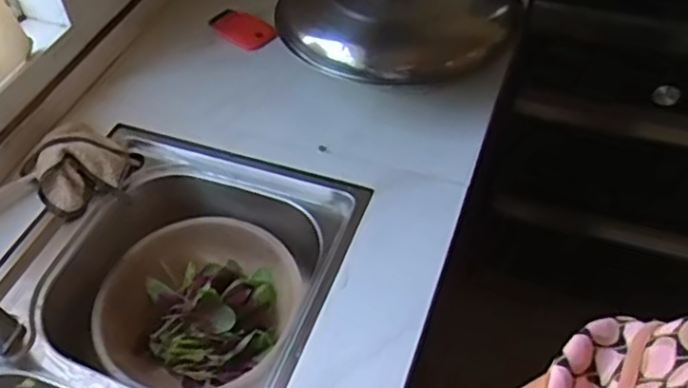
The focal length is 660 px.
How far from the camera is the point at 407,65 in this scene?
86.3 centimetres

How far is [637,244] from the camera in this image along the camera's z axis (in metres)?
1.332

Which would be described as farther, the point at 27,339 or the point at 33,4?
the point at 33,4

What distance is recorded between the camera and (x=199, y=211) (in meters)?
0.886

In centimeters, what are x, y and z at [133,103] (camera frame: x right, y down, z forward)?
(-31.1, -13.4, 95.6)

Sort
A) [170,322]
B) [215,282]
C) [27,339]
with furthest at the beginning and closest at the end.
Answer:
[215,282] → [170,322] → [27,339]

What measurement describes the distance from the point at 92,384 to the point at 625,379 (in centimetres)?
53.6

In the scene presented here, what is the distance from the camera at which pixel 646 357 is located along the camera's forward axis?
348 mm

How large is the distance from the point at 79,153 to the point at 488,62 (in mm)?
552

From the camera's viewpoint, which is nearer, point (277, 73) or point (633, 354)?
point (633, 354)

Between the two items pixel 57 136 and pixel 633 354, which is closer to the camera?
pixel 633 354

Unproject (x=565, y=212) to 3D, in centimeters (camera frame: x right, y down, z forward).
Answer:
(42.5, 3.5, 132.7)

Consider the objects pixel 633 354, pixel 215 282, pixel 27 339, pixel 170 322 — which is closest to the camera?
pixel 633 354

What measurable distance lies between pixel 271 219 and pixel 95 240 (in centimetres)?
23.7

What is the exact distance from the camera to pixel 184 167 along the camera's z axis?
35.12 inches

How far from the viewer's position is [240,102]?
36.04 inches

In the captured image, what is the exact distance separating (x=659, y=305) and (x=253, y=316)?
3.093ft

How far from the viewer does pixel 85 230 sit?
846mm

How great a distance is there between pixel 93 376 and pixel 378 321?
311mm

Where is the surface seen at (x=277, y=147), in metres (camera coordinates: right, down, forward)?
(-0.091, -0.063, 0.901)

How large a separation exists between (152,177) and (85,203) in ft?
0.305

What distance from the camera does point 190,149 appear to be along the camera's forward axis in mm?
890

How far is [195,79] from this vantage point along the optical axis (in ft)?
3.095
